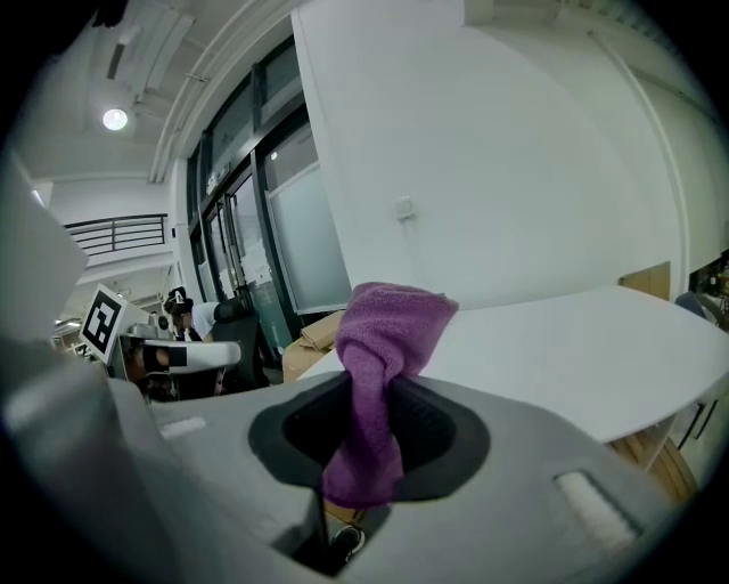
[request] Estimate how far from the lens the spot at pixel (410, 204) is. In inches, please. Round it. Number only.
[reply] 28
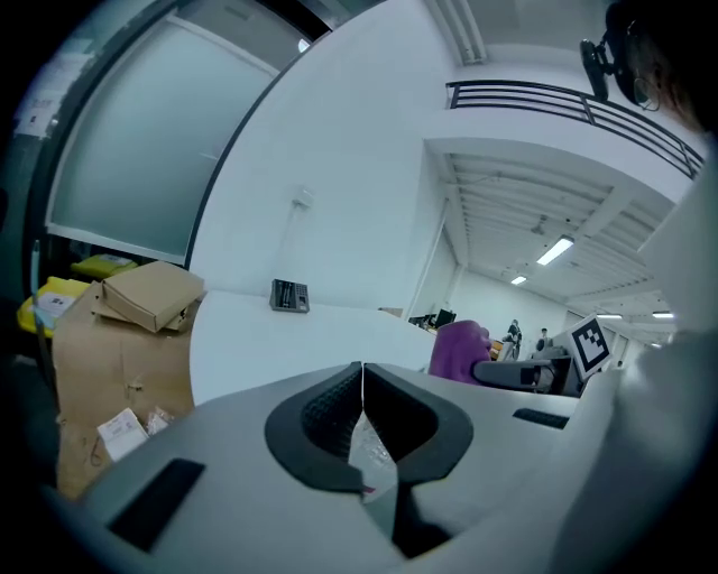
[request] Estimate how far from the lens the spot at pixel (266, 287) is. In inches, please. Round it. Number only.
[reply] 29
